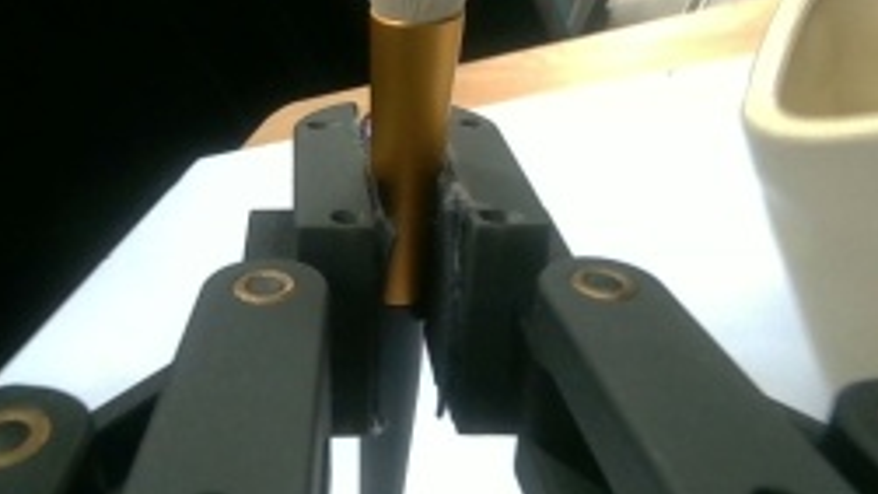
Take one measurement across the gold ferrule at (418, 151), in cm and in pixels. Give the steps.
Physical span ≈ 3.6 cm
Edge pixels: (418, 26), (418, 299)
Apparent span = 299 − 26 = 273 px
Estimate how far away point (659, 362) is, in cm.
6.3
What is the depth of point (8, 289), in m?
1.244
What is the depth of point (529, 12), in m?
1.543
